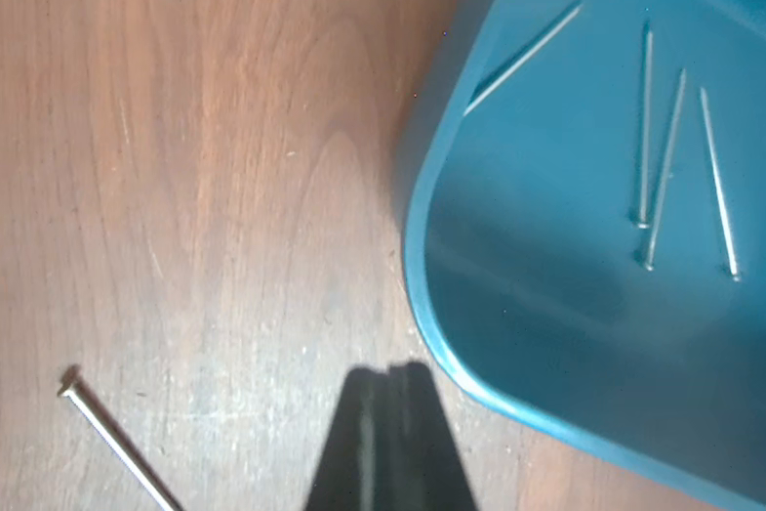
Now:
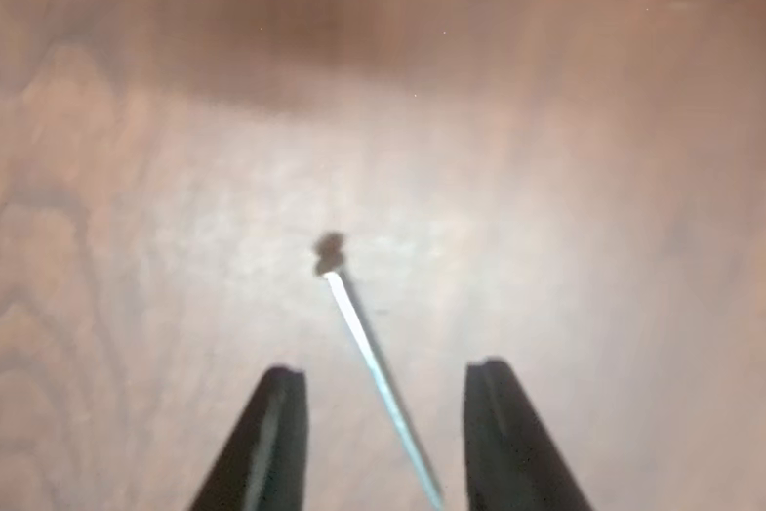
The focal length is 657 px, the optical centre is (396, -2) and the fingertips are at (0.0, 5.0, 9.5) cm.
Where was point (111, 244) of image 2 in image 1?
out of view
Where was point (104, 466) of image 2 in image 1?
out of view
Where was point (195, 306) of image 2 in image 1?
[9, 418]
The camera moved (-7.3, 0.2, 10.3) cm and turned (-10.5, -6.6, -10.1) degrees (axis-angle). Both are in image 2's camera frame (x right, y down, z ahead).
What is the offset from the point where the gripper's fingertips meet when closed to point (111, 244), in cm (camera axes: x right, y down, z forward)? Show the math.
Same point in image 1: out of view, so can't triangulate
Depth ≈ 13.7 cm
Right of the camera ≈ -5.9 cm
Down from the camera ≈ 4.8 cm
Offset = (right, down, depth) - fingertips = (-5.9, 4.8, 13.7) - (0.0, 5.0, 9.5) = (-5.9, -0.2, 4.2) cm
Would closing now pinch that exact spot? no
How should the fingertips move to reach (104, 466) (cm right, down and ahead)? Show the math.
Same point in image 1: out of view, so can't triangulate
Depth ≈ 15.0 cm
Right of the camera ≈ -6.7 cm
Down from the camera ≈ 10.0 cm
Offset = (right, down, depth) - fingertips = (-6.7, 10.0, 15.0) - (0.0, 5.0, 9.5) = (-6.7, 5.0, 5.5) cm
Would closing now pinch that exact spot? no
